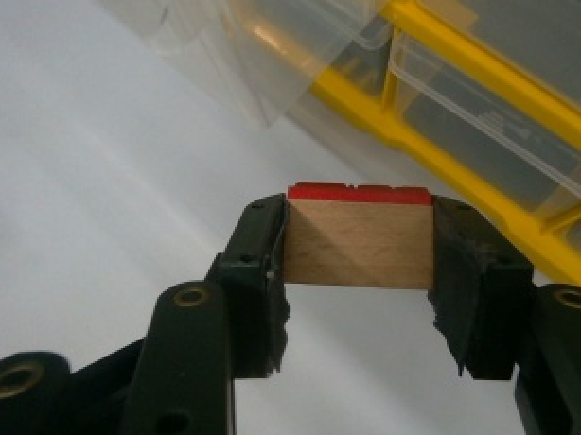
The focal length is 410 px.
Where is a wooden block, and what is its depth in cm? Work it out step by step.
Location: (358, 231)
Edge pixels: (357, 284), (361, 188)
Apparent size = √((361 − 357)² + (284 − 188)²) = 96 px
Physical size ≈ 2.1 cm
Distance = focal length × physical size / apparent size = 410 × 2.1 / 96 = 9.0 cm
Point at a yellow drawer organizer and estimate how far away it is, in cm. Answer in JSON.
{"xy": [557, 239], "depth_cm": 23.6}
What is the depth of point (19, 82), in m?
0.326
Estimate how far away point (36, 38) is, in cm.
33.8
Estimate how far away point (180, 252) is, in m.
0.277
